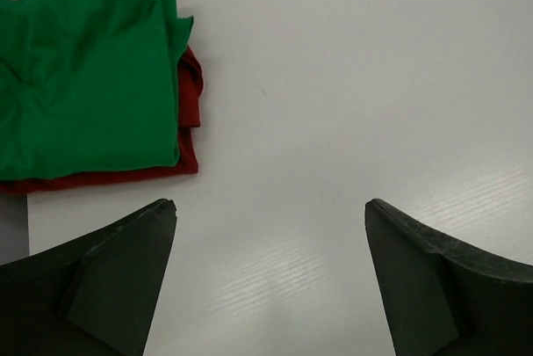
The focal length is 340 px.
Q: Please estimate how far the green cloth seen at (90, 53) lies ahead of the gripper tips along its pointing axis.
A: Along the tool axis, the green cloth seen at (90, 53) sits beyond the tool tip by 0.206 m.
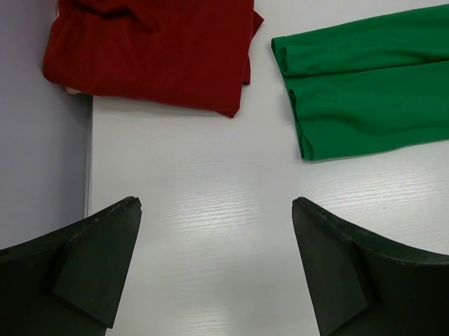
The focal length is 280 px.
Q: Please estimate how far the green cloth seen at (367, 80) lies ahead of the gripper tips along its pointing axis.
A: Along the tool axis, the green cloth seen at (367, 80) sits beyond the tool tip by 0.242 m.
